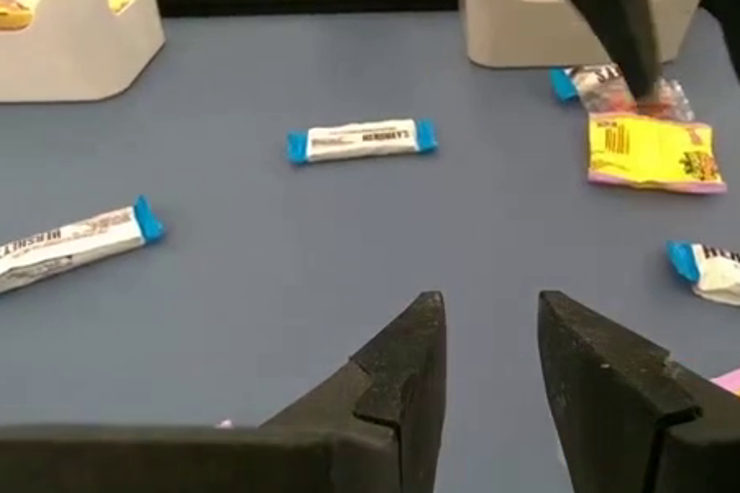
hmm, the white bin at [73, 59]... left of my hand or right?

Left, judging by the image.

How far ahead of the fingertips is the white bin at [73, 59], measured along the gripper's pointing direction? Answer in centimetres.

29.4 centimetres ahead.

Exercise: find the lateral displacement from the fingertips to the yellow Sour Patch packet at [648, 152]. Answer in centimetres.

Probably 11.6 centimetres right.

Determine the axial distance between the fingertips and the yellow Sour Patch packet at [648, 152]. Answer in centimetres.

The yellow Sour Patch packet at [648, 152]: 23.0 centimetres.

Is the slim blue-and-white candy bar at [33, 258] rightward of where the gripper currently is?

no

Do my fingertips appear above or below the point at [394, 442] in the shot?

The fingertips appear above the point at [394, 442] in the shot.

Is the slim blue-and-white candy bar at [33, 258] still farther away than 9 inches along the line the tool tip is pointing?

no

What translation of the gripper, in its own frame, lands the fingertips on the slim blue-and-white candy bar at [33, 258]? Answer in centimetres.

You'd move 21.3 centimetres left, 4.5 centimetres down and 14.2 centimetres forward.

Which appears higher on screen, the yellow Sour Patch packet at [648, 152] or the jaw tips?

In the picture, the yellow Sour Patch packet at [648, 152] appears higher than the jaw tips.

